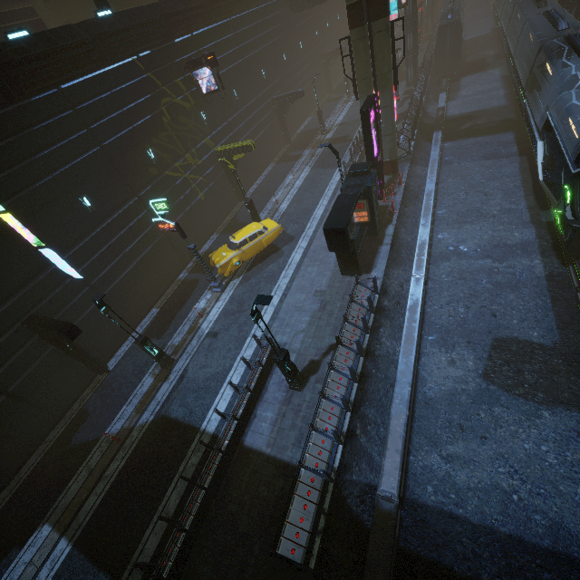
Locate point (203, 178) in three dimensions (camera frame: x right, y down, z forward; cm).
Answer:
(-698, -902, 2338)

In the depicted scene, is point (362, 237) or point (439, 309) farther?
point (362, 237)

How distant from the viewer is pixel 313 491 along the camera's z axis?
929cm

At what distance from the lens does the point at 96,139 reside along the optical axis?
1612 centimetres

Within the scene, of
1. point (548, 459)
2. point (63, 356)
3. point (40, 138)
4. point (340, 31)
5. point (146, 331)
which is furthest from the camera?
point (340, 31)

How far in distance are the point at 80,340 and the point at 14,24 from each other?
28266 mm

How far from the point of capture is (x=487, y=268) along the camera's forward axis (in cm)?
1492

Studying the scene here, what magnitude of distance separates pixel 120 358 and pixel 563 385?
21.1 m

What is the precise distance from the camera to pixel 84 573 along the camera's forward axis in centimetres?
1010

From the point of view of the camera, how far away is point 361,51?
17.2m

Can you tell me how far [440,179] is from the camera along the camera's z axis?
70.8ft

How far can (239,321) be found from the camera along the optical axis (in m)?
16.3

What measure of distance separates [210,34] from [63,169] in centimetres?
1706

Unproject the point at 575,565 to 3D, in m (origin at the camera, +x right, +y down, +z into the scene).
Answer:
(7.54, 7.28, 7.65)

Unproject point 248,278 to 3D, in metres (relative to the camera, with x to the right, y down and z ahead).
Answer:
(-2.67, -0.73, 18.75)

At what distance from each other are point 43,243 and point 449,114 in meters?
34.7

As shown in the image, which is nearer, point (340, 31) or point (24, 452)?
point (24, 452)

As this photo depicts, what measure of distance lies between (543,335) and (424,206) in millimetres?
10267

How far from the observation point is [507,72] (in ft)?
103

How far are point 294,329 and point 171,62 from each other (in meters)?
20.3

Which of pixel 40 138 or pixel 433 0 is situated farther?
pixel 433 0

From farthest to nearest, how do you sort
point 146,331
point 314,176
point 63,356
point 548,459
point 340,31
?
point 340,31 → point 314,176 → point 146,331 → point 63,356 → point 548,459

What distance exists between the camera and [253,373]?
1305 cm
